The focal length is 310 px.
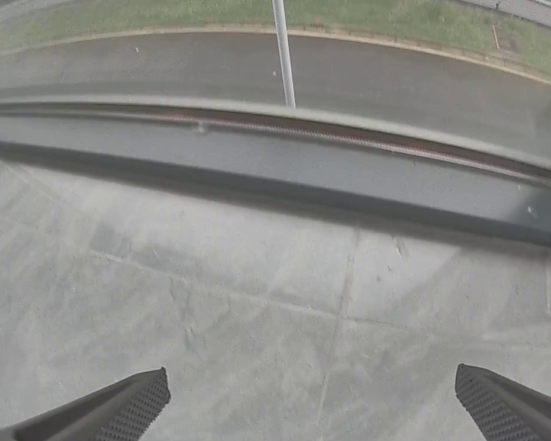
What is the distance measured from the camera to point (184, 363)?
0.323 meters

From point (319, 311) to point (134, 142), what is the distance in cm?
31.5

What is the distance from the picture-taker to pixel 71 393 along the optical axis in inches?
12.61

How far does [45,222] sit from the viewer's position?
418 millimetres

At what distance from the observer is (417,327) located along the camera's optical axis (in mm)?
301

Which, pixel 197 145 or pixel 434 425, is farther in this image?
pixel 197 145

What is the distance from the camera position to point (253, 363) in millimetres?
313

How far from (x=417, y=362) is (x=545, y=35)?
1.074 ft

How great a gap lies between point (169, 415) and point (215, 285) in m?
0.157

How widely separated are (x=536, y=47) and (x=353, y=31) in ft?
0.503

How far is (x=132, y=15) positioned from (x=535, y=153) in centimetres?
45.3

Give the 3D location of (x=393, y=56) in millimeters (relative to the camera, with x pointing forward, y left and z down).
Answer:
(236, -101, -143)

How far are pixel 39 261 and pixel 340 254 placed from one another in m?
0.425

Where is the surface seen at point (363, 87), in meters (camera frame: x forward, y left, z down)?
(0.279, -0.084, -0.130)

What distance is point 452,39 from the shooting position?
0.661ft

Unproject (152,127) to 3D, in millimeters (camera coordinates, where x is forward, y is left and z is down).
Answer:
(389, 165, -122)

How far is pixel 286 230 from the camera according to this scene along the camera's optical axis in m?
0.361

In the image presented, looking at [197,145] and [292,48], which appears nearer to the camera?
[292,48]

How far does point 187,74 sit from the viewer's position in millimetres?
322

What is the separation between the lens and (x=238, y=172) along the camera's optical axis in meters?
0.348
